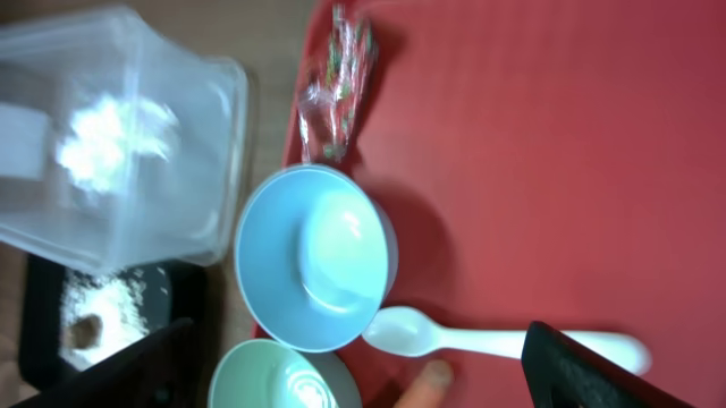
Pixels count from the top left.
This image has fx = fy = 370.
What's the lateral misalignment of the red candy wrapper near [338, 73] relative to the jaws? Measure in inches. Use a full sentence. With respect to the gripper tips, the lateral displacement of the red candy wrapper near [338, 73] is 0.7 inches to the left.
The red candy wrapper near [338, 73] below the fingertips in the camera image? No.
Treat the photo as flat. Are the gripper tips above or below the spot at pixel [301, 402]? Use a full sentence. The gripper tips appear above the spot at pixel [301, 402] in the photo.
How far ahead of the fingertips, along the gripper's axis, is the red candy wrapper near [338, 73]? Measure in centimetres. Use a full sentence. Along the tool axis, the red candy wrapper near [338, 73] sits beyond the tool tip by 21.5 centimetres.
